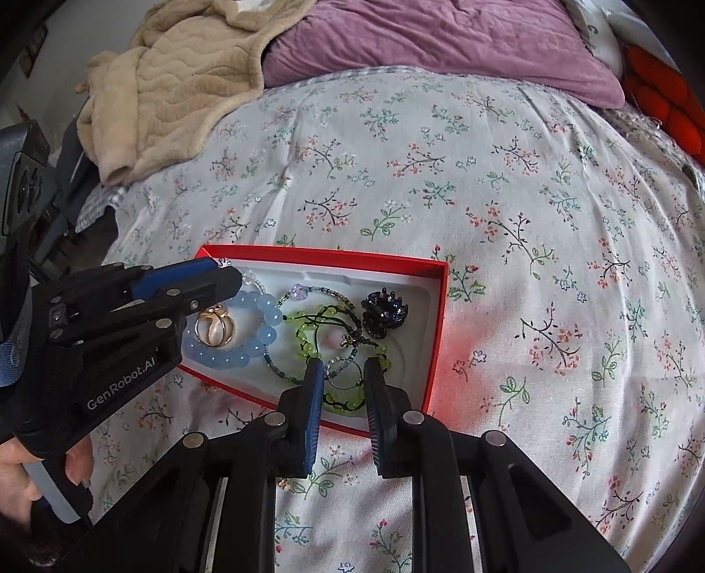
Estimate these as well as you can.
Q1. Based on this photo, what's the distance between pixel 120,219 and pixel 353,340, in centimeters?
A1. 70.9 centimeters

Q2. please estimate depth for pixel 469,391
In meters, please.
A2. 0.144 meters

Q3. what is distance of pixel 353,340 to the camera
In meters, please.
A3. 0.143 meters

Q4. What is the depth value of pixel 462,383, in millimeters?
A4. 149 millimeters

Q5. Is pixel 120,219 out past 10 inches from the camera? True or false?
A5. true

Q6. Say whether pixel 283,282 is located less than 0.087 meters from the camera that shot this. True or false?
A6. false

